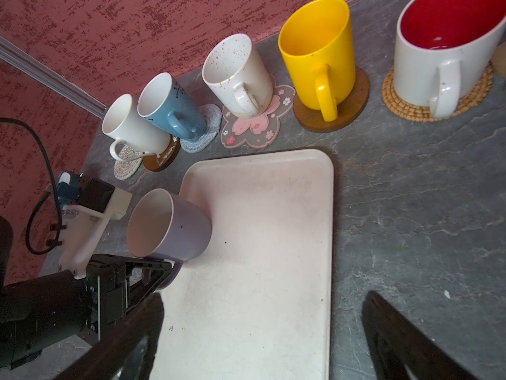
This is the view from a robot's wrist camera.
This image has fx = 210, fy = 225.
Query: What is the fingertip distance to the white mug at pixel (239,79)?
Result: Approximately 28.5 cm
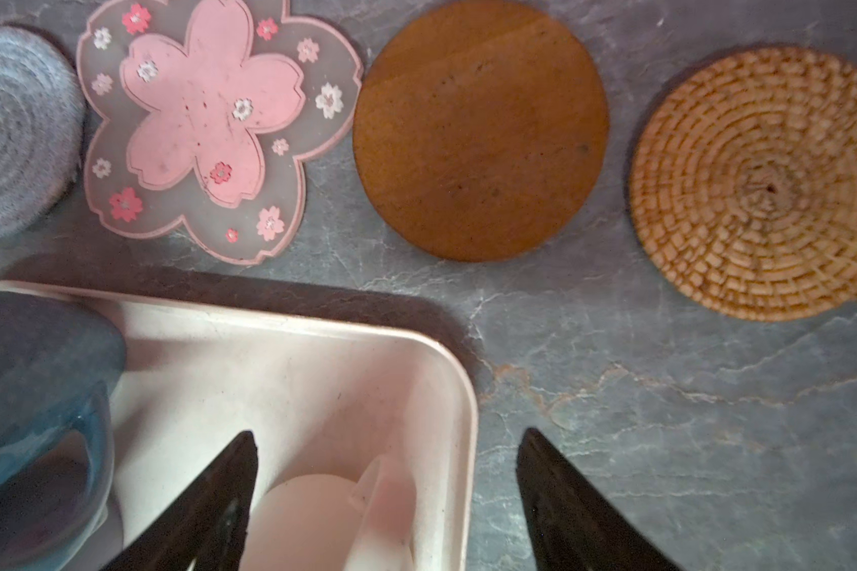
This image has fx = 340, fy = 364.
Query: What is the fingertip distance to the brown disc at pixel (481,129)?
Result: Approximately 12.6 cm
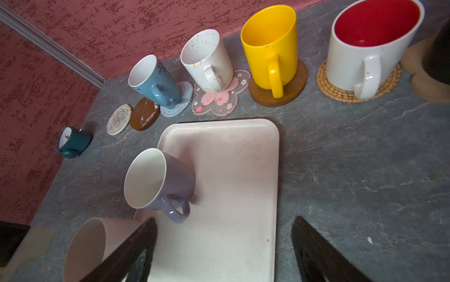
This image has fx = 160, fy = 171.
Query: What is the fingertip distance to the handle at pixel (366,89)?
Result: Approximately 22.8 cm
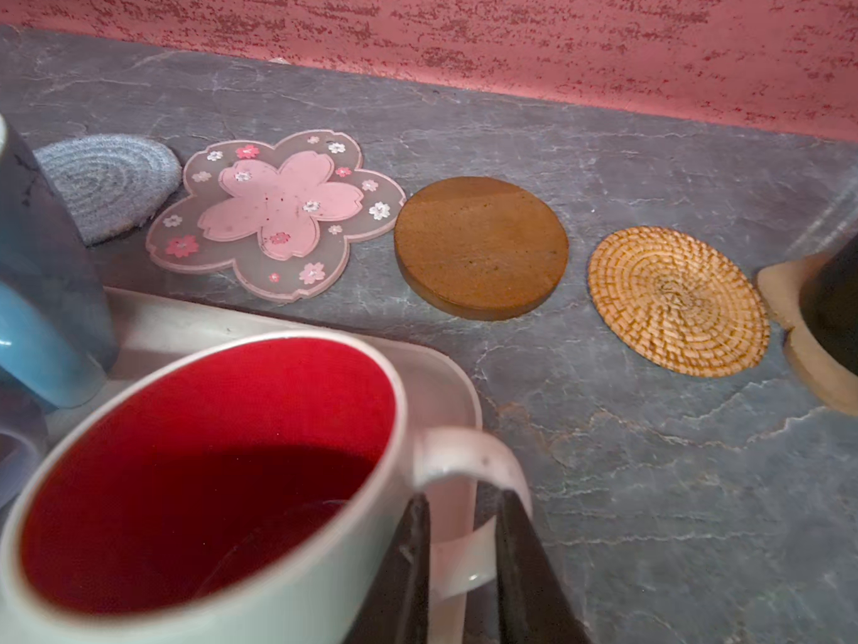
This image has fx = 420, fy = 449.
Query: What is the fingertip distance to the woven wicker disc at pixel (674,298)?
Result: Approximately 21.5 cm
